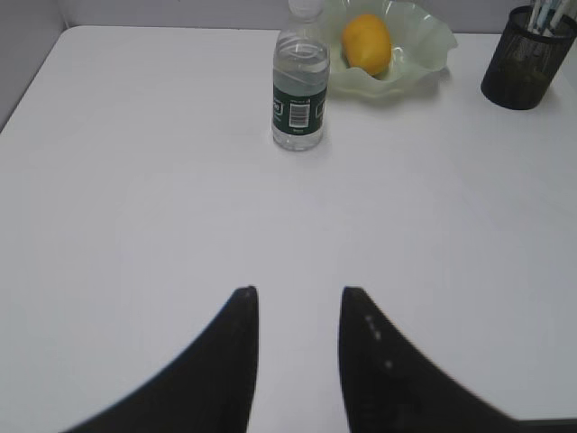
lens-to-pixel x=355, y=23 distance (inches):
24.2
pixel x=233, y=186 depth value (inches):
18.3
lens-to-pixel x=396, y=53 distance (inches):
25.7
